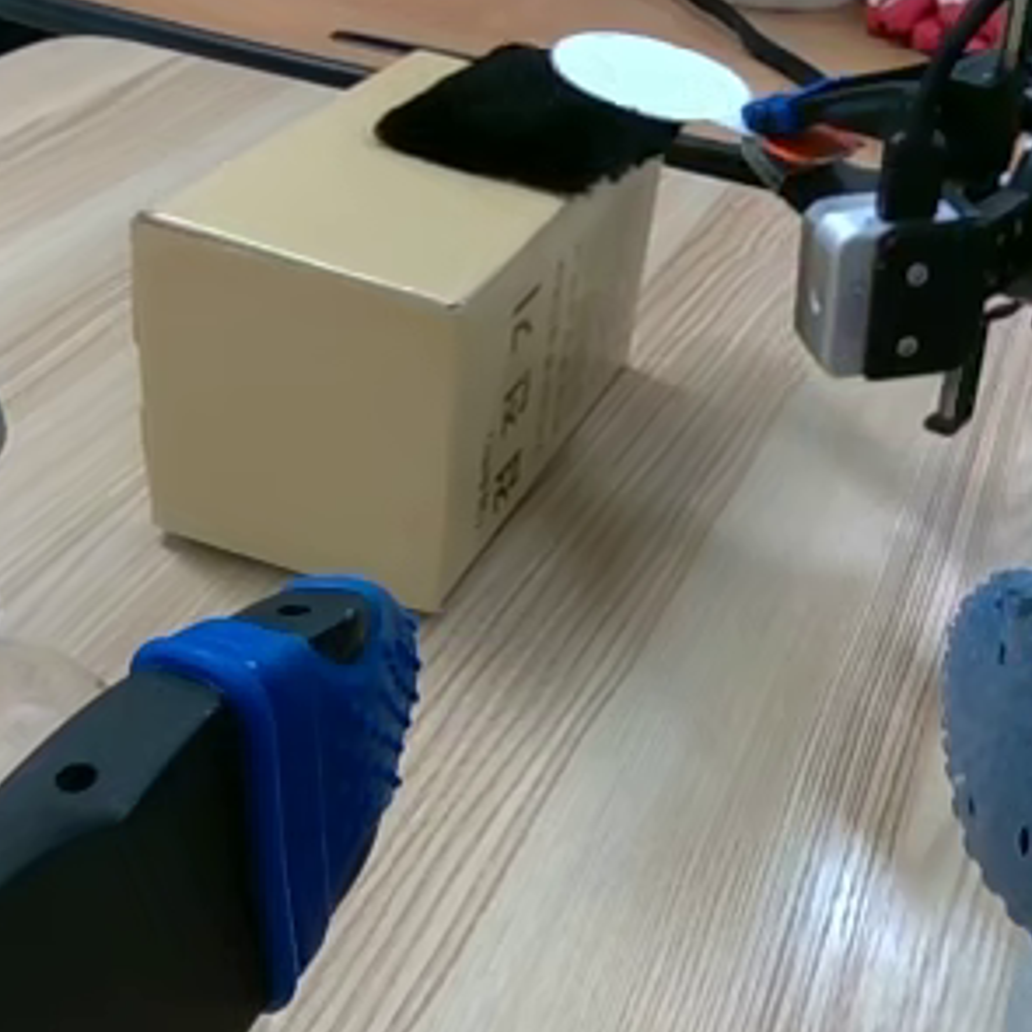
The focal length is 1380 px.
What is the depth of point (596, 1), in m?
0.890
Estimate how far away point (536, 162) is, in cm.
40.1
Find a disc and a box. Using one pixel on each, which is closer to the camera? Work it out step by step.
Disc: at (641, 78), depth ≈ 44.4 cm
Box: at (372, 327), depth ≈ 35.0 cm
Compare the depths: 35.0 < 44.4
Closer: box
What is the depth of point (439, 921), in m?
0.322
